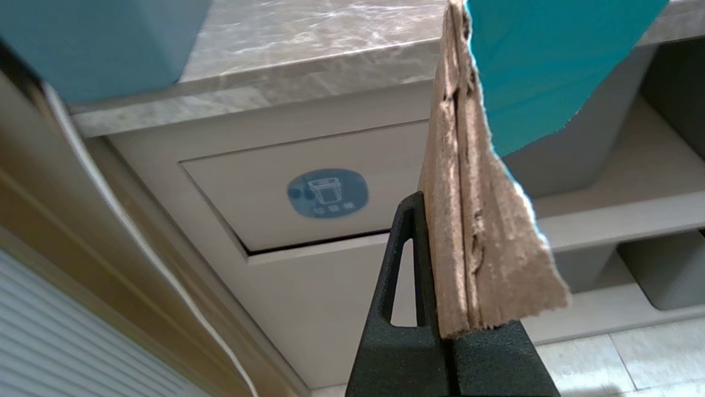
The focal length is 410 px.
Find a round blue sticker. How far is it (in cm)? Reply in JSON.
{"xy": [329, 191], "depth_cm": 51.4}
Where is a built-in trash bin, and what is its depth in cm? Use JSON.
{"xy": [696, 267], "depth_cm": 85.6}
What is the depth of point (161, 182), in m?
0.451
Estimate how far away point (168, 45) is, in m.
0.314
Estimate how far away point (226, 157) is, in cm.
43.7
